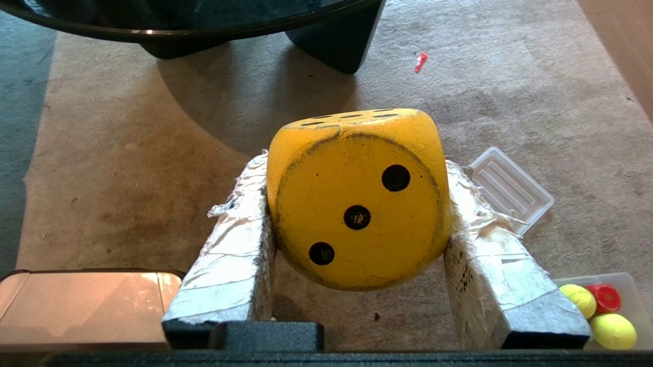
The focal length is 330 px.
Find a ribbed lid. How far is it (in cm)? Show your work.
Location: (510, 186)
Endpoints: (478, 156), (539, 218)
Span in the image = sqrt((539 - 478)^2 + (218 - 156)^2) = 87 px
Physical span: about 18.9 cm
Depth = focal length * physical span / span in the image = 330 * 18.9 / 87 = 71.7 cm
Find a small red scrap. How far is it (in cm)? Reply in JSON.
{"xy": [420, 62], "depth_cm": 90.8}
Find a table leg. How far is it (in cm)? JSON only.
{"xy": [336, 40], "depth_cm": 80.9}
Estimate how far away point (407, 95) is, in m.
0.866
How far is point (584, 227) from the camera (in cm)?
70.1
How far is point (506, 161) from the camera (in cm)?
77.7
